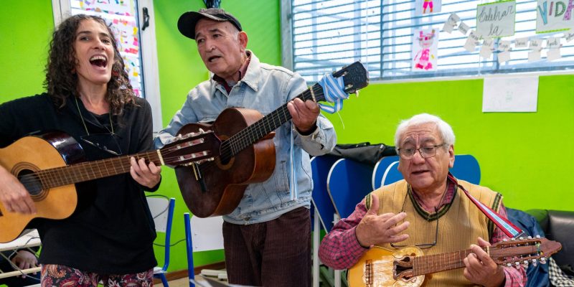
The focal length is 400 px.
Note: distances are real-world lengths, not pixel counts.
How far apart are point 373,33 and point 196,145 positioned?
2249 millimetres

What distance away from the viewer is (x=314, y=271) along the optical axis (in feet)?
9.40

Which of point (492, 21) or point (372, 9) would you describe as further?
point (372, 9)

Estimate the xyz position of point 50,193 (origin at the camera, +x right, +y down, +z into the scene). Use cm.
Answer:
(-93, 20, 156)

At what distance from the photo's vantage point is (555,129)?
8.17 ft

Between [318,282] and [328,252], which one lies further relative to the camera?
[318,282]

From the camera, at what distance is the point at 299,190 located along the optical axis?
167 centimetres

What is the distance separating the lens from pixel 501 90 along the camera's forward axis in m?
2.65

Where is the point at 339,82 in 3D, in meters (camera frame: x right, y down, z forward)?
(0.17, -0.20, 1.30)

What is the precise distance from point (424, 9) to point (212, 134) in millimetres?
2109

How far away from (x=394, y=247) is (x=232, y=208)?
67 cm

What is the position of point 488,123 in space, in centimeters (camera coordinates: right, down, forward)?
(138, -14, 273)

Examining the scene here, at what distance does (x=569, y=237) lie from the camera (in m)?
2.33

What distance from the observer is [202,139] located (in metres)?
1.55

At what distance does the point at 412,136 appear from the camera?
60.1 inches

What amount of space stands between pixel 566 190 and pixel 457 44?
1184mm

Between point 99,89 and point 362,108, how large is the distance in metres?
2.24

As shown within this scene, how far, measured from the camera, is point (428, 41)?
2.96 m

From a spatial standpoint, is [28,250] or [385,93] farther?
[385,93]

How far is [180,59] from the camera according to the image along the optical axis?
3.49 meters

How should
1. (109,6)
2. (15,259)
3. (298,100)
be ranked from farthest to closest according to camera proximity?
(109,6), (15,259), (298,100)

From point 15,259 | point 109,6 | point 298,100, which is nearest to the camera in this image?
point 298,100

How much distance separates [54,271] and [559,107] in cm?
281
